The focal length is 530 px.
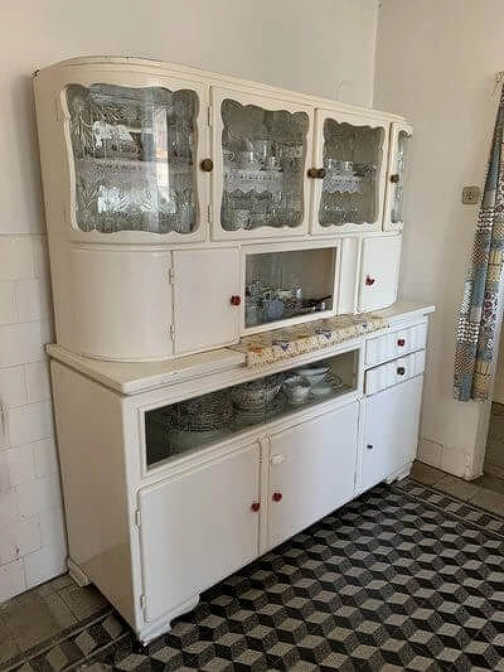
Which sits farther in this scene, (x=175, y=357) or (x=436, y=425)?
(x=436, y=425)

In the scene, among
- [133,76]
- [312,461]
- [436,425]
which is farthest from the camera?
[436,425]

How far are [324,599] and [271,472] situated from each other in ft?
1.54

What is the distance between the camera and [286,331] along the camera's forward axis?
1974 millimetres

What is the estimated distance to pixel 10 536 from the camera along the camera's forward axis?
1818mm

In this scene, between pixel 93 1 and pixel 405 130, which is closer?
pixel 93 1

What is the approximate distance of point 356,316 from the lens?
87.9 inches

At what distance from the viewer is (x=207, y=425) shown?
5.91ft

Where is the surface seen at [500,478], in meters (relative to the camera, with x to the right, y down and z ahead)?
(1.25, 0.72, 2.68)

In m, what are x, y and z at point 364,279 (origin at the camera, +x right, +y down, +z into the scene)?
(0.48, -0.24, 2.27)

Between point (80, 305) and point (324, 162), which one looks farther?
point (324, 162)

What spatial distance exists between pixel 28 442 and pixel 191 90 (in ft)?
4.08

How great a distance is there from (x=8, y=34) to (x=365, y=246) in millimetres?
1463

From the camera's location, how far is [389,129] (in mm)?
2232

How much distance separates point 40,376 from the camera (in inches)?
70.5

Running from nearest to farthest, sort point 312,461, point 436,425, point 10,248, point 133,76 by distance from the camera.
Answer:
point 133,76 < point 10,248 < point 312,461 < point 436,425

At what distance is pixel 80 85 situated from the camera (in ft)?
4.69

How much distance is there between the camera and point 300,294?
2227 millimetres

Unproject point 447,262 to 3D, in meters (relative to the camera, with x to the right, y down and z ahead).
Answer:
(0.95, -0.35, 2.58)

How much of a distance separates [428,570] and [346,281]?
45.5 inches

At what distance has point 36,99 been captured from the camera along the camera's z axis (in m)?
1.56

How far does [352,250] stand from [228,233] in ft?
2.32

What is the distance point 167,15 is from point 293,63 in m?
0.65
